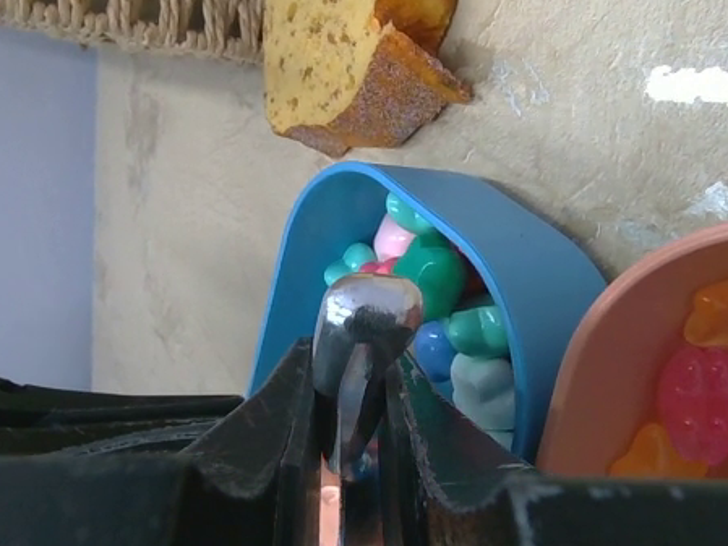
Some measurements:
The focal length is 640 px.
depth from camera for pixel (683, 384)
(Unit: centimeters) ~12 centimeters
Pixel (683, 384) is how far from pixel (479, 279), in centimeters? ~6 centimeters
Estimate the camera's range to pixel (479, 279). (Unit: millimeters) ~161 millimeters
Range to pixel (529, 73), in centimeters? ~17 centimeters
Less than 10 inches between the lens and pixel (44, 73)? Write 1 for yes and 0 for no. 0
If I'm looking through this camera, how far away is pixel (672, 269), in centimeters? ~10 centimeters
